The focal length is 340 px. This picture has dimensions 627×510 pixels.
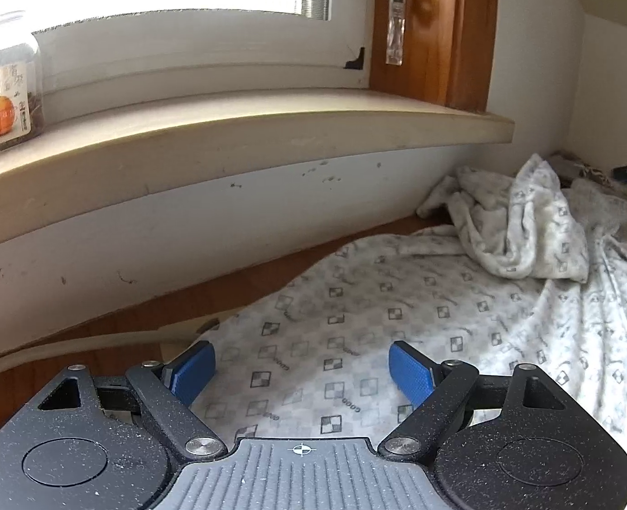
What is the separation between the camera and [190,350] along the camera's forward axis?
0.403 feet

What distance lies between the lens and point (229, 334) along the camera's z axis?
0.170 m

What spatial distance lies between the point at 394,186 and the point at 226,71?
178 mm

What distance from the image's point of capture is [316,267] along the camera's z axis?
22.4cm

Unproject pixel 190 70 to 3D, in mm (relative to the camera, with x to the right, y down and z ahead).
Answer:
(-97, -147, 230)

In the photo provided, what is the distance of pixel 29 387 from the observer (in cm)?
12.9

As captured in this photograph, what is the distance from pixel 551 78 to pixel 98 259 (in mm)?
696

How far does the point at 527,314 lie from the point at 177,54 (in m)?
0.322

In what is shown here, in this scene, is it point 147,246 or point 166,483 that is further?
point 147,246

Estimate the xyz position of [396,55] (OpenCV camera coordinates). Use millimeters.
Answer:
(82, -195, 286)

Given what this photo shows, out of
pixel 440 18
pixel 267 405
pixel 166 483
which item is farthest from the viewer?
pixel 440 18

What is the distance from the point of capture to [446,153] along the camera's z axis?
323 mm

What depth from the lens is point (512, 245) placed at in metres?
0.243

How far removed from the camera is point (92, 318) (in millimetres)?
177

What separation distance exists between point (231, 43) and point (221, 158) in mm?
165

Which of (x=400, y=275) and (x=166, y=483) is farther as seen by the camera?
(x=400, y=275)

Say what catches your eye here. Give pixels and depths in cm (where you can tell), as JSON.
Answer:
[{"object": "jar", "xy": [7, 90]}, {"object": "windowsill", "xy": [250, 136], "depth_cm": 14.8}]

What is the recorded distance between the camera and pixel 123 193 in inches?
4.80
